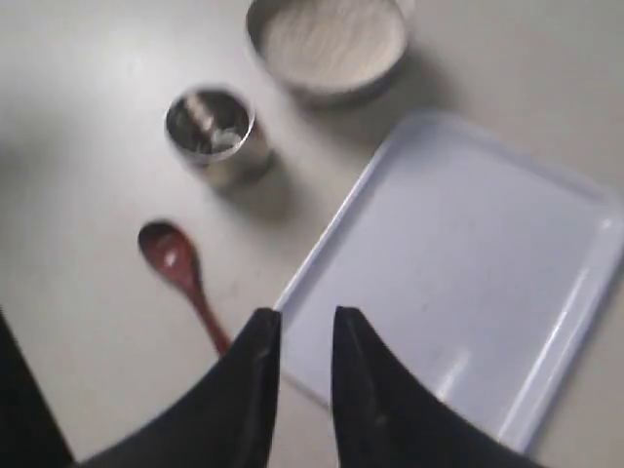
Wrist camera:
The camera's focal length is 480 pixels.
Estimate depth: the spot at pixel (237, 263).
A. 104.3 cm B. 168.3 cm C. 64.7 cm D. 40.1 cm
D
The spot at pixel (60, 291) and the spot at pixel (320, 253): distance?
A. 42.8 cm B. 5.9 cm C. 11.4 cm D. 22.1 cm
D
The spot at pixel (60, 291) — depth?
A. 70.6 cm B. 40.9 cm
B
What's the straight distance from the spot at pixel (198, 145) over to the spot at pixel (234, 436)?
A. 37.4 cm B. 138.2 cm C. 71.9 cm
A
